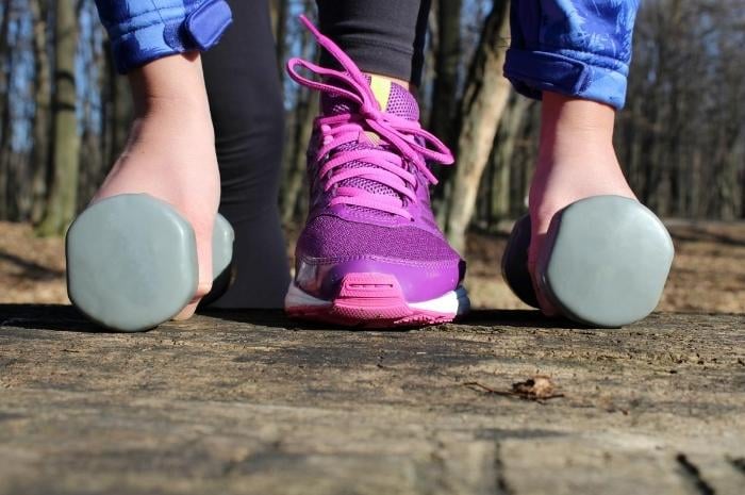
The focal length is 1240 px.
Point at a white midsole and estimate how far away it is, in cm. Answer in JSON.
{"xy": [423, 306], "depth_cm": 67.4}
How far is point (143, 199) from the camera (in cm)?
66.0
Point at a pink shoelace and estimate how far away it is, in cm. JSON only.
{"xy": [353, 129], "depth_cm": 73.1}
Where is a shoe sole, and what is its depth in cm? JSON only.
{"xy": [376, 303], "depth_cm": 65.4}
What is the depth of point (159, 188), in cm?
68.3
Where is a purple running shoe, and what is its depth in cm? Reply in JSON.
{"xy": [370, 208], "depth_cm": 70.4}
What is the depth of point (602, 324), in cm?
67.3
